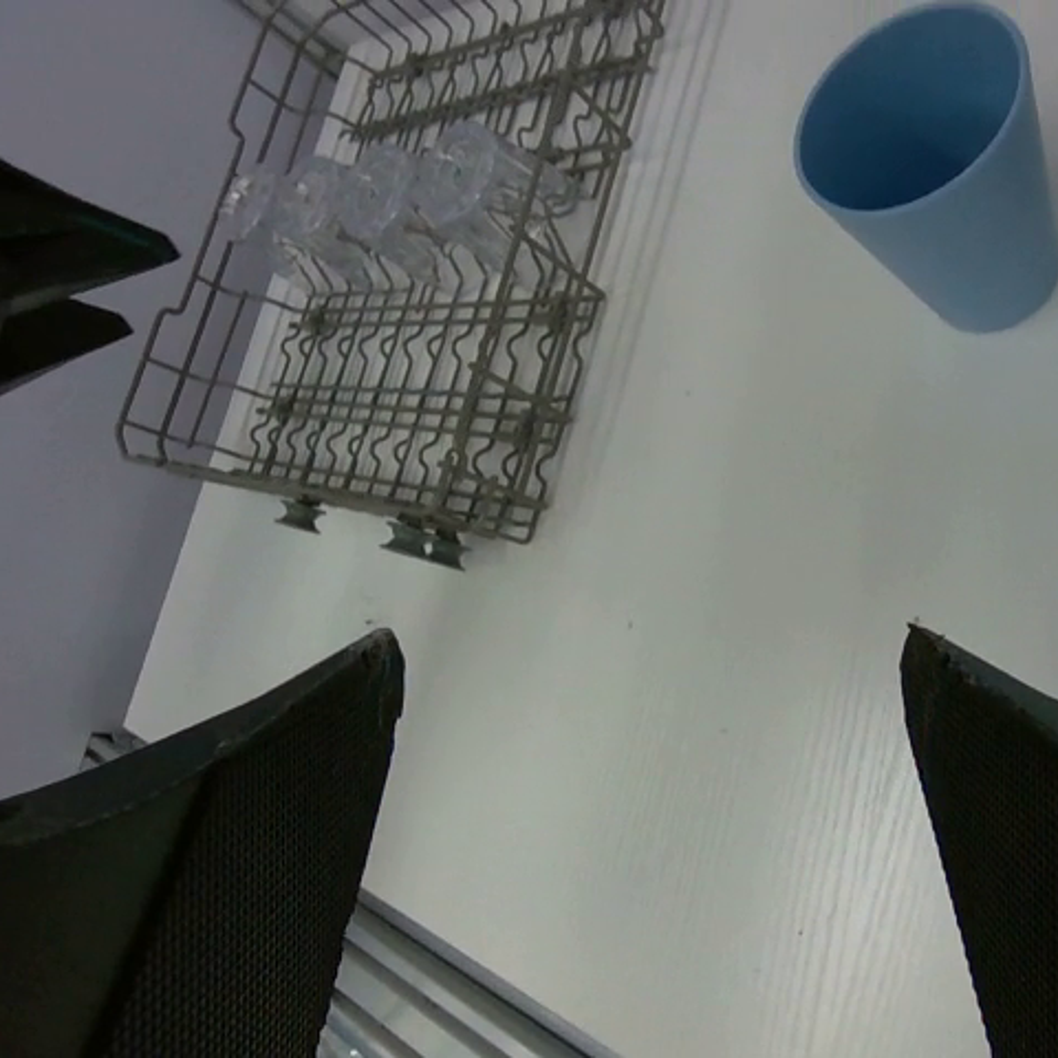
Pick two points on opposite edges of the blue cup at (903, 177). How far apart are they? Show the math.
Actual size: about 8.6 cm
Edges: (807, 193), (1044, 154)
Size in pixels = sqrt((1044 - 807)^2 + (193 - 154)^2) = 240 px
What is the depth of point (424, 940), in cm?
51.1
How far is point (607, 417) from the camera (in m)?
0.53
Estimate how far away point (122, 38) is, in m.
0.75
